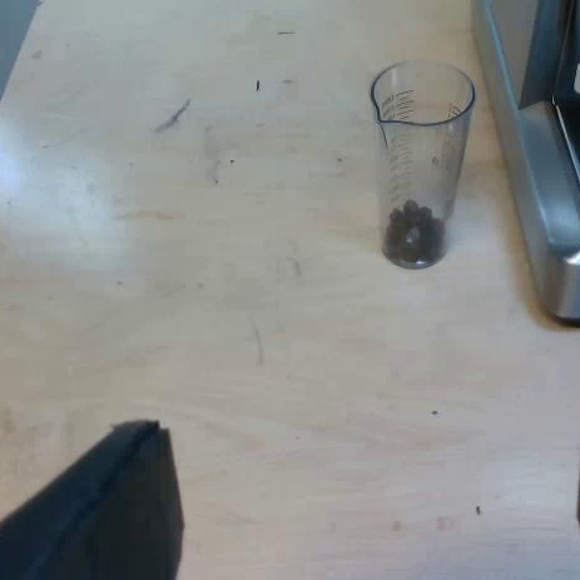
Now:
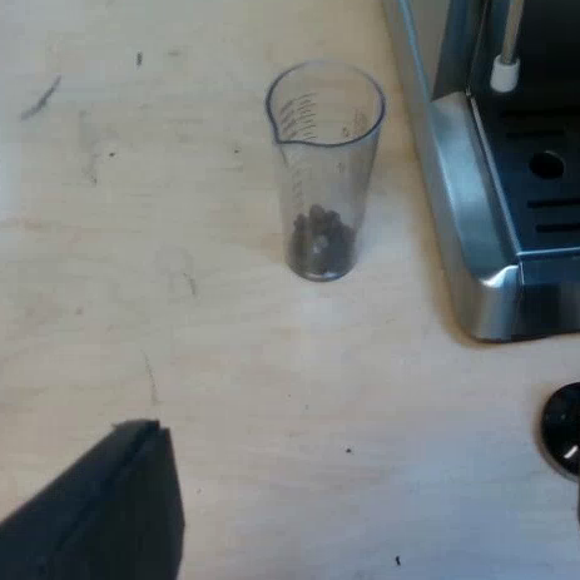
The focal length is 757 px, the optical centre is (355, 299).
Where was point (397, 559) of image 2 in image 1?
[478, 509]
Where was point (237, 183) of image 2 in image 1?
[339, 186]
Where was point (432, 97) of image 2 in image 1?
[520, 105]
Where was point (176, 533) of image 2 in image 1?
on the gripper
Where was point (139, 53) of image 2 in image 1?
[258, 81]
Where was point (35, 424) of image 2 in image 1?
[157, 375]
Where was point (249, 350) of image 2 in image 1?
[346, 323]
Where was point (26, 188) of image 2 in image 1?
[158, 187]
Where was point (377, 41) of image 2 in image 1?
[470, 71]
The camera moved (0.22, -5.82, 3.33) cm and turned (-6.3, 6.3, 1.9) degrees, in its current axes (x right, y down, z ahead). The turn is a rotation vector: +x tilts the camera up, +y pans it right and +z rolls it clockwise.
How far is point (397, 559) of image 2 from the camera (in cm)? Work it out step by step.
In image 1: (478, 509)
Lens distortion: small
Corrected for the turn = (478, 509) rotated by (6.3, -6.3, -1.9) degrees = (397, 417)
Parallax in y = 417 - 559 = -142 px
Pixels from centre = 417 - 299 = 118 px
Depth = (focal length * move down - pixels from centre * move ahead) / parallax = (757 * (-5.82) - 118 * 3.33) / (-142) = (-4405.74 - 392.94) / (-142) = -4798.68 / (-142) = 33.8 cm
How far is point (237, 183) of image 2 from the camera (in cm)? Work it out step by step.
In image 1: (339, 186)
Lens distortion: small
Corrected for the turn = (339, 186) rotated by (6.3, -6.3, -1.9) degrees = (248, 100)
Parallax in y = 100 - 183 = -83 px
Pixels from centre = 100 - 299 = -199 px
Depth = (focal length * move down - pixels from centre * move ahead) / parallax = (757 * (-5.82) - (-199) * 3.33) / (-83) = (-4405.74 - (-662.67)) / (-83) = -3743.07 / (-83) = 45.1 cm
